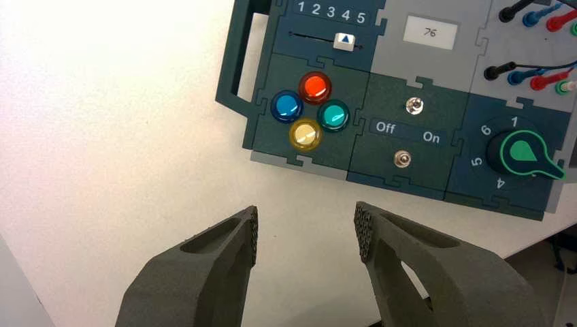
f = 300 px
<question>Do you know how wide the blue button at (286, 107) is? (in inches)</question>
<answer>About 1.1 in, judging by the image.</answer>
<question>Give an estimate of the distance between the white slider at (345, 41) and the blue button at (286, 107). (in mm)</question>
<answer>Estimated: 81 mm.</answer>
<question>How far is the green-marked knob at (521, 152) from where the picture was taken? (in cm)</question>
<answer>27.7 cm or so.</answer>
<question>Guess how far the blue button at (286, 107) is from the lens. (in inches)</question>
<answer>I'd estimate 11.1 in.</answer>
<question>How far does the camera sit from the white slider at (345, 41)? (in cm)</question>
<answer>It's roughly 27.1 cm from the lens.</answer>
